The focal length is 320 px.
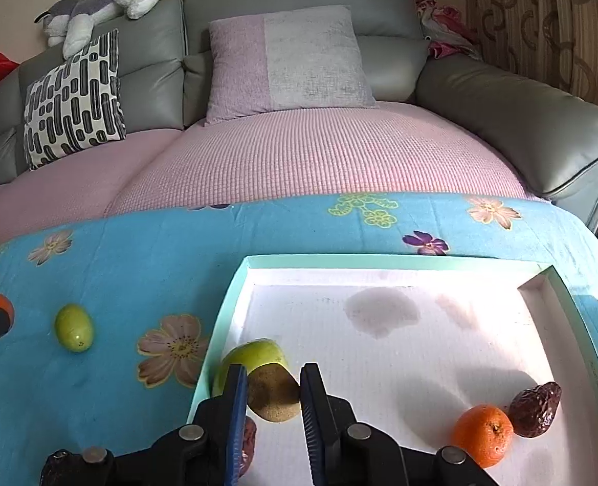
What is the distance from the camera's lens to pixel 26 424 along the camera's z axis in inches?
6.10

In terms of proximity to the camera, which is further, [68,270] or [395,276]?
[68,270]

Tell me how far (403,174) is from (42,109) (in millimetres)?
1022

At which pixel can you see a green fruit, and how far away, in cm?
(74, 326), 21.5 cm

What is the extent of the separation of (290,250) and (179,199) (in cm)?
23.8

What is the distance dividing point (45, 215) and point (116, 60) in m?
0.614

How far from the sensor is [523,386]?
0.171 m

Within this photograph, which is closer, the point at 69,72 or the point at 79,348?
the point at 79,348

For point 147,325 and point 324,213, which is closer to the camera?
point 147,325

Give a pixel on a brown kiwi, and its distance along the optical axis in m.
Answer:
(273, 393), 0.117 m

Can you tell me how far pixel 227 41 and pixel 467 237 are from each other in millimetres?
756

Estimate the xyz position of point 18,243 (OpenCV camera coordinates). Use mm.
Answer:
(-474, -23, 378)

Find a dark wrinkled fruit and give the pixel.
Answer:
(534, 409)

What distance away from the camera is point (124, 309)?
26.0 cm

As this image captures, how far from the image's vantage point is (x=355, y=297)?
0.827 ft

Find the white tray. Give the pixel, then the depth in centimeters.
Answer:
(373, 268), 25.3 centimeters

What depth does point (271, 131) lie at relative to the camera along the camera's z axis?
22.74 inches

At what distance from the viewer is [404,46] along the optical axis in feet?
2.684

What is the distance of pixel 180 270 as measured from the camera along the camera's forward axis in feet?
0.976

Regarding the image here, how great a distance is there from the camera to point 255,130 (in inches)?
23.43

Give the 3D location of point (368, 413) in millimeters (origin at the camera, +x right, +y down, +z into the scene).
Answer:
(46, 105, 173)
